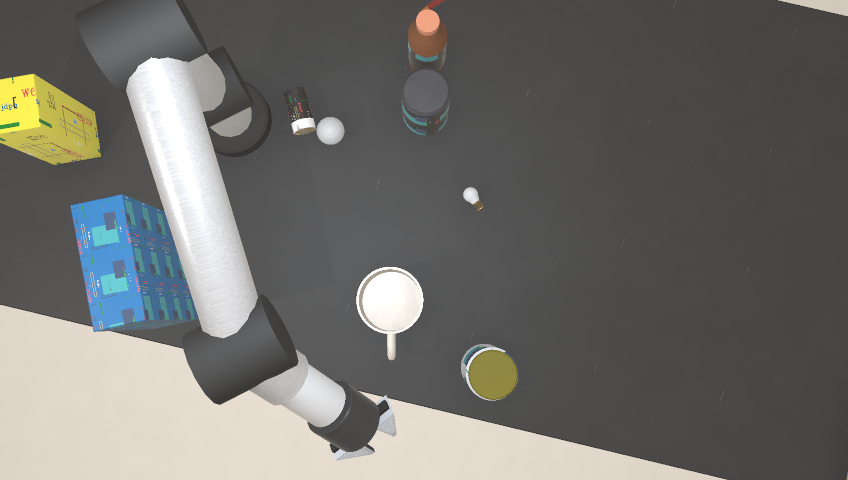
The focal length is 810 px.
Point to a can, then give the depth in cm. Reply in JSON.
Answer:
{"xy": [425, 100], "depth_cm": 106.1}

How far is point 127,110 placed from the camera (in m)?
1.182

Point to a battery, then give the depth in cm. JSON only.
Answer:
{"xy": [299, 110], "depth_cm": 115.0}

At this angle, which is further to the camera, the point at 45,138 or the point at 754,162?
the point at 754,162

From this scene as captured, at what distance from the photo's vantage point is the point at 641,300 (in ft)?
3.804

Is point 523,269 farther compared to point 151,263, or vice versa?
point 523,269

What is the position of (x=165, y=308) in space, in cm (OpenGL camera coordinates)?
(-32.5, -8.6, -101.4)

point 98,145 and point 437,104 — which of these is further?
point 98,145

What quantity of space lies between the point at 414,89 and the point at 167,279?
1.334ft

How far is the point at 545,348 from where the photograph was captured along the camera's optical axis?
3.782ft

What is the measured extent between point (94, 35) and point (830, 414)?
106.1 cm

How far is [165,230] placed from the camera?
1.088 meters

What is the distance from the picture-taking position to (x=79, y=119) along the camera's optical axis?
1117mm

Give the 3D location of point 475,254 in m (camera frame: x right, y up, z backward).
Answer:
(0.074, -0.021, -1.165)

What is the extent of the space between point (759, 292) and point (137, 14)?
2.963 ft

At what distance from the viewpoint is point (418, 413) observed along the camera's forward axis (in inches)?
72.60

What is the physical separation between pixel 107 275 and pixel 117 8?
0.338 m

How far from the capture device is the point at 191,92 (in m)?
0.770

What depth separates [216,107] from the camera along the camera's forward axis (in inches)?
39.29
